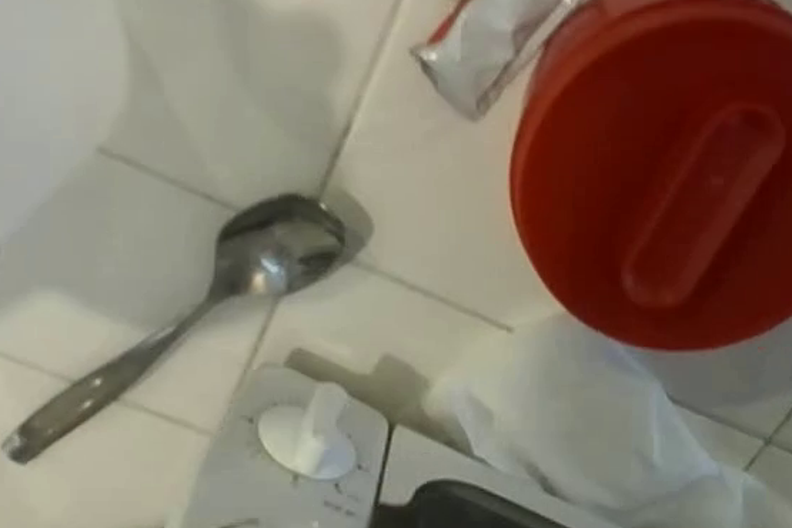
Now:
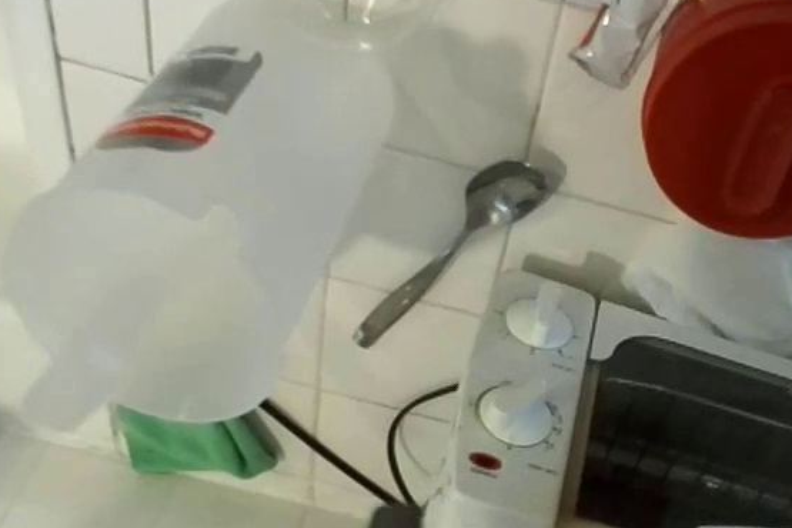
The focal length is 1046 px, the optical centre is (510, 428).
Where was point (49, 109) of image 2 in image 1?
out of view
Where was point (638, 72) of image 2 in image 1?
[504, 95]
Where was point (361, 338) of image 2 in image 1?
[16, 448]
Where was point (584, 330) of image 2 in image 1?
[372, 460]
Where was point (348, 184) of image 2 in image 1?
[29, 162]
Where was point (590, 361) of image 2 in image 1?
[379, 506]
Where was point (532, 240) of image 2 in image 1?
[305, 328]
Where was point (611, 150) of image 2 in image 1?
[442, 209]
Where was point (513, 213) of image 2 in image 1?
[288, 277]
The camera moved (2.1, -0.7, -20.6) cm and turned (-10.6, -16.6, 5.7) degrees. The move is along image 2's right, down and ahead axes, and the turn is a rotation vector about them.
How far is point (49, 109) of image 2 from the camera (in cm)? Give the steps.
Match in image 1: out of view, so can't triangulate
Depth: about 63.9 cm
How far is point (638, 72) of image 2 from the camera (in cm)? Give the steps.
Match in image 1: (504, 95)
Lens distortion: small
With the camera's turn undone = (504, 95) rotated by (10.6, 16.6, -5.7) degrees = (780, -167)
Parallax in y = -167 - 72 = -239 px
Pixels from centre = -167 - 428 = -595 px
Depth = (focal length * move down - pixels from centre * move ahead) / parallax = (1046 * (-0.7) - (-595) * (-20.6)) / (-239) = (-732.2 - 12257) / (-239) = -12989.2 / (-239) = 54.3 cm
